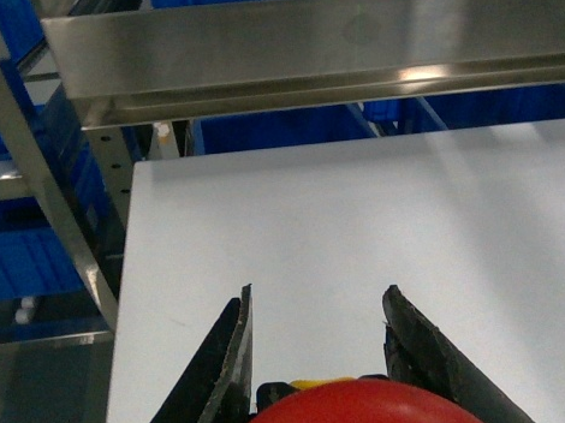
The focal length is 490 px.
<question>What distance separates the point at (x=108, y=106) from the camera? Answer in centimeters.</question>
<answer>About 44.5 centimeters</answer>
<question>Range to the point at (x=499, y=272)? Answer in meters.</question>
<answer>About 0.423 meters</answer>
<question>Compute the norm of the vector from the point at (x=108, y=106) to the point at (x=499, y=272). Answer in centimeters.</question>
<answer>About 37.7 centimeters</answer>
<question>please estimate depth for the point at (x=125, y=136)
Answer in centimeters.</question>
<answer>About 62.7 centimeters</answer>
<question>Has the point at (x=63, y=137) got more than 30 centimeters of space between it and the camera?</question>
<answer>Yes</answer>
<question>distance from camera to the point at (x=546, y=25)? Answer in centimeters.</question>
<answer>About 42.3 centimeters</answer>
